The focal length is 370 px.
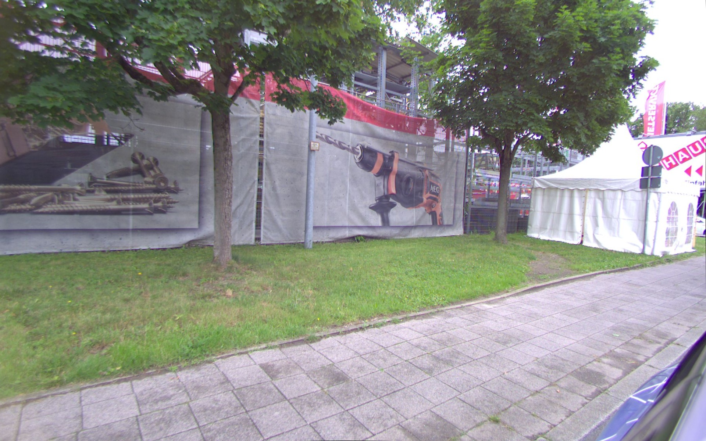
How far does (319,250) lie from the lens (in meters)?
8.59

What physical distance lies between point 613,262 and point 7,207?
1226cm

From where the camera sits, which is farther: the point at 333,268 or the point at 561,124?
the point at 561,124

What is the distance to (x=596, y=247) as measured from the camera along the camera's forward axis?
11.5 m

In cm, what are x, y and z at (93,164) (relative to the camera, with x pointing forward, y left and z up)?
(676, 472, 92)

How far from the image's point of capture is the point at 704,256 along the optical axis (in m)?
11.9

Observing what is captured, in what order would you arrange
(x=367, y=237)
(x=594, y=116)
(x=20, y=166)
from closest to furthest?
(x=20, y=166) < (x=594, y=116) < (x=367, y=237)

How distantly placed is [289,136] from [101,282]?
17.8ft

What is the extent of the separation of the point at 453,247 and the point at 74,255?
8224mm

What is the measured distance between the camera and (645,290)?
653cm

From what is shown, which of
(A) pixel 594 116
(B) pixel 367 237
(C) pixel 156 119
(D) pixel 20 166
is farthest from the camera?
(B) pixel 367 237

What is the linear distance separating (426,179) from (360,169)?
2.83m

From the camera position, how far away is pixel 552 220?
45.1 feet

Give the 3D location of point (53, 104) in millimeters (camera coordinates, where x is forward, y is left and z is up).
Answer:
(3445, 2787, 1018)

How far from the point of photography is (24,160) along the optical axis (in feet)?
20.5

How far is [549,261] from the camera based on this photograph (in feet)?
29.4

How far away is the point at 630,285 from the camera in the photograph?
22.8 ft

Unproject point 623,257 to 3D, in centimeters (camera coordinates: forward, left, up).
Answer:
(995, -750, -107)

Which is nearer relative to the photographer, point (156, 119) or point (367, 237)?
point (156, 119)

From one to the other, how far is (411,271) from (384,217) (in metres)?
4.34

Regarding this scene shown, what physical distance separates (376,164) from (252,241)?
4.32 metres

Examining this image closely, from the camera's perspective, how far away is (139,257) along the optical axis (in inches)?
256
